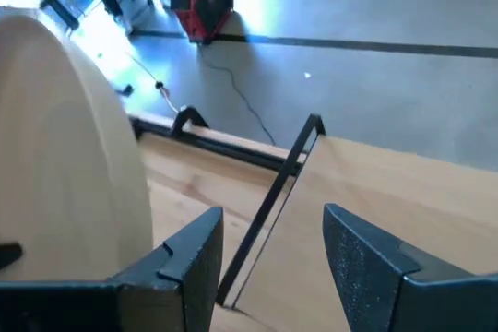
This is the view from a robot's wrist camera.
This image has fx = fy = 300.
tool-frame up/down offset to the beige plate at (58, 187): Down 2.7 cm.
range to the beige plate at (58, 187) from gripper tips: 15.9 cm.
